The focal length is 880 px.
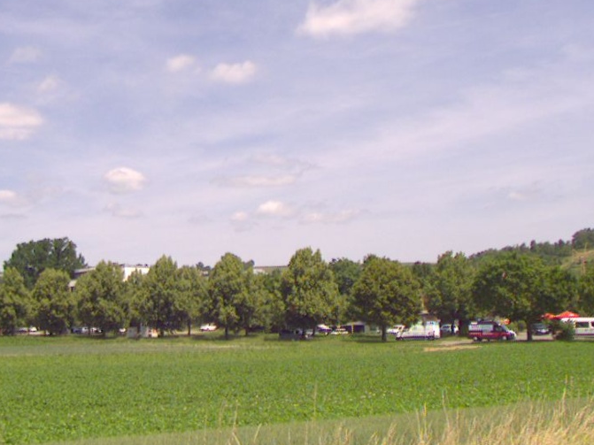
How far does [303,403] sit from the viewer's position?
2732 cm

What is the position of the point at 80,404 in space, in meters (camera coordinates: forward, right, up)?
(28.21, -7.22, -5.79)

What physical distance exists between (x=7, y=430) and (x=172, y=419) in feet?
14.8

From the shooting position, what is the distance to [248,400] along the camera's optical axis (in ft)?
94.3

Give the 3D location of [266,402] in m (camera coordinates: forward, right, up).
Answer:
(27.31, -0.99, -5.42)

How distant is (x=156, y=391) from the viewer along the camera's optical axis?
32293 millimetres

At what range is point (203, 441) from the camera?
1555 cm

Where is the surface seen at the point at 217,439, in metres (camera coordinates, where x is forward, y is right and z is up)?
(15.79, -1.46, -3.81)

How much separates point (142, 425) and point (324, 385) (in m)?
15.6

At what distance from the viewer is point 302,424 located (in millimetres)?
19973

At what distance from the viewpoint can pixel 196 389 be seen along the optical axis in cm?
3379

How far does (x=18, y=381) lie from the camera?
3748 centimetres

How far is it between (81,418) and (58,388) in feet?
37.1

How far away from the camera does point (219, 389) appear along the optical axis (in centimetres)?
3316

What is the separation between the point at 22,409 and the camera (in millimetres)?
25519
